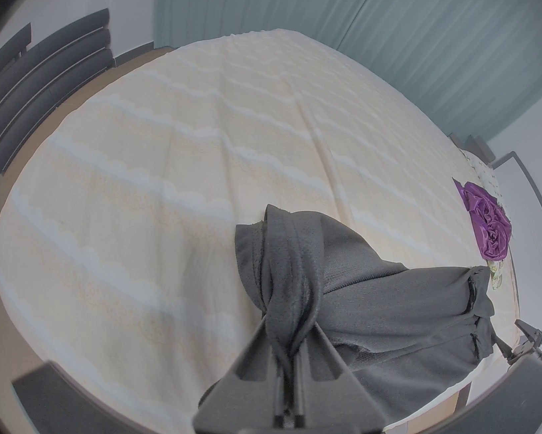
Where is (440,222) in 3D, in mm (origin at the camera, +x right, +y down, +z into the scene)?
(323, 6, 239)

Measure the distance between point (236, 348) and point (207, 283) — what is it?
0.154 feet

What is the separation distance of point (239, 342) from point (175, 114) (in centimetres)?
22.0

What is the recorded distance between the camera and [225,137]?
0.165 metres

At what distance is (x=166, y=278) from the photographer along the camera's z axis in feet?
0.332

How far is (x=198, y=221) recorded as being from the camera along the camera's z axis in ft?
0.404

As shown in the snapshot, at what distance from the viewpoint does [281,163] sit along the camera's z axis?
172 millimetres

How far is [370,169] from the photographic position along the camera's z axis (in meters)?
0.221

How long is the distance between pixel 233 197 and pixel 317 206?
0.253ft

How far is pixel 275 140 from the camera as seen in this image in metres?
0.185

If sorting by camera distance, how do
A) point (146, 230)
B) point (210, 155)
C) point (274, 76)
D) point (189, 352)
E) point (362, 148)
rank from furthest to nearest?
point (274, 76), point (362, 148), point (210, 155), point (146, 230), point (189, 352)

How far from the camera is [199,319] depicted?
97mm

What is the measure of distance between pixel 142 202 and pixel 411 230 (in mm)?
309

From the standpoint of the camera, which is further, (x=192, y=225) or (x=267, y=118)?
(x=267, y=118)

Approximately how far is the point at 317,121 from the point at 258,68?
168 mm

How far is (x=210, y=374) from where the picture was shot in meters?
0.083

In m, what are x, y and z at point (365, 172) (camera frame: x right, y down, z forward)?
(0.129, -0.063, 0.213)

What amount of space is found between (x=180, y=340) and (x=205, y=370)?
0.025 meters

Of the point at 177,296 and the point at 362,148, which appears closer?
the point at 177,296

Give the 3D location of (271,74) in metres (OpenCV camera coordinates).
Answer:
(-0.004, -0.263, 0.266)

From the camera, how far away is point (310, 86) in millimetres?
291

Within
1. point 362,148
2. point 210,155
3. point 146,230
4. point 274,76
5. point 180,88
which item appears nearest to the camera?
point 146,230

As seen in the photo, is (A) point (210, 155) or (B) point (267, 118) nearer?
(A) point (210, 155)
